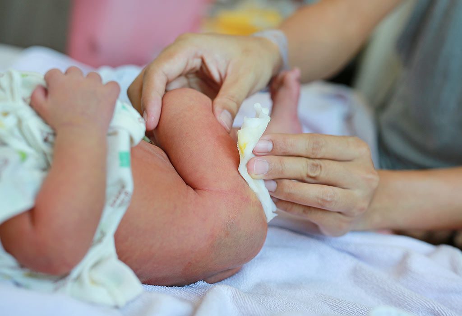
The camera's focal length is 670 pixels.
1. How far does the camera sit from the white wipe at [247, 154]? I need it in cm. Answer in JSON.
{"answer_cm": 54.7}
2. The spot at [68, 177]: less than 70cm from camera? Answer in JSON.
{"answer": true}
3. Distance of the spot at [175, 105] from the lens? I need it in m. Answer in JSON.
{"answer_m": 0.587}
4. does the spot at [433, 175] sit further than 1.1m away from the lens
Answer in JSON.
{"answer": false}
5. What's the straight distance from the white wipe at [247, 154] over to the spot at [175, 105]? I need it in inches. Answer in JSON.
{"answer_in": 3.3}
